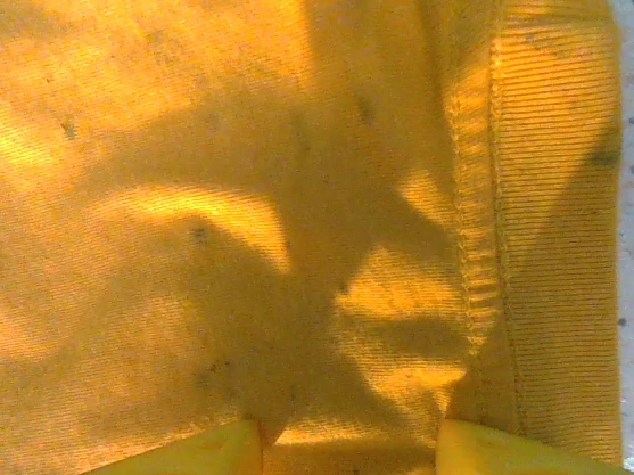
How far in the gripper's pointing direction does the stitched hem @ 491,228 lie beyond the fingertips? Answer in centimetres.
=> Estimated 0.9 cm.
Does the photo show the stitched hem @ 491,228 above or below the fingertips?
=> In the photo, the stitched hem @ 491,228 is above the fingertips.
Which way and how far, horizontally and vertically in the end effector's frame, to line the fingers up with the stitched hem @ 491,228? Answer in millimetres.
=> You'd move 26 mm right and 44 mm up.
